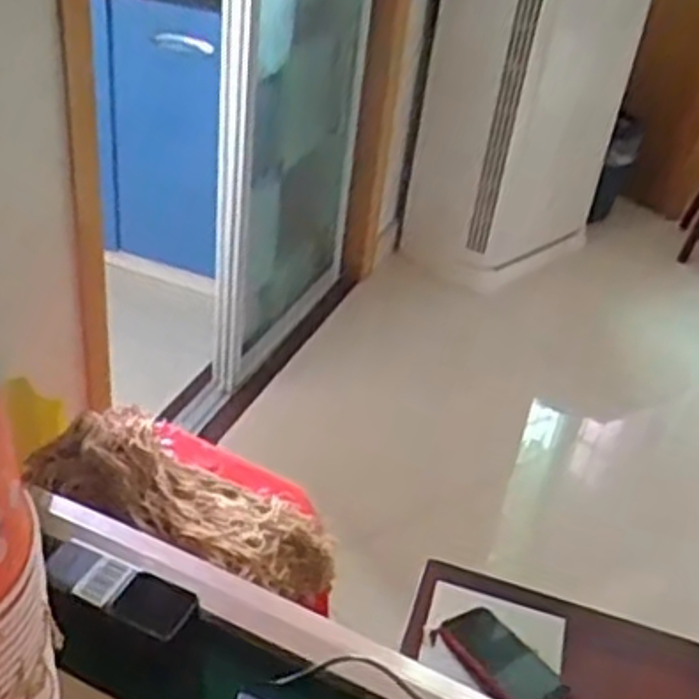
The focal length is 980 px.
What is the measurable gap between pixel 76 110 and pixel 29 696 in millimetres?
1036

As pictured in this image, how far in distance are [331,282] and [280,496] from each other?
4.774 ft

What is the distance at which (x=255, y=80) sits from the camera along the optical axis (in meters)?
1.954

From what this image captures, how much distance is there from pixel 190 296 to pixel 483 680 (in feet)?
4.966

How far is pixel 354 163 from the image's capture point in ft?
8.367

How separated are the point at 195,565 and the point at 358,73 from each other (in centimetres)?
180.9

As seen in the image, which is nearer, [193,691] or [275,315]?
[193,691]

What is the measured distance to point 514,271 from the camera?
2.764 m

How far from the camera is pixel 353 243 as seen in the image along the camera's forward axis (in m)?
2.610

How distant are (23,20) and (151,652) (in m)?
0.893

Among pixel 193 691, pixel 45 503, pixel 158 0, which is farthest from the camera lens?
pixel 158 0

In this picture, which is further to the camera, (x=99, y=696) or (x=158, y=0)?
(x=158, y=0)

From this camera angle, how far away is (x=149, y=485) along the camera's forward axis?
1.060m

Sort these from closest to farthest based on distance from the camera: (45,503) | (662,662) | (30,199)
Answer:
(45,503)
(662,662)
(30,199)

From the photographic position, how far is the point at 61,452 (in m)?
1.087

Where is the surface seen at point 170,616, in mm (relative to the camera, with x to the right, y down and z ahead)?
(-138, 206, 734)

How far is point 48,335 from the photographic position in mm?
1495

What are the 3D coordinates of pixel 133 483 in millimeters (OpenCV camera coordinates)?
(-237, 148, 1050)

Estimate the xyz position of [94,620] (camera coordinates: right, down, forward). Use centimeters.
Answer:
(-19.4, 20.7, 71.8)

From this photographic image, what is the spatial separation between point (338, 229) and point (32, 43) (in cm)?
131.2

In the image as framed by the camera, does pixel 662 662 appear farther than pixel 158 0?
No

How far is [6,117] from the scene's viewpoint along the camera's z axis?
131.2cm

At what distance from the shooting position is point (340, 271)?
8.454 feet
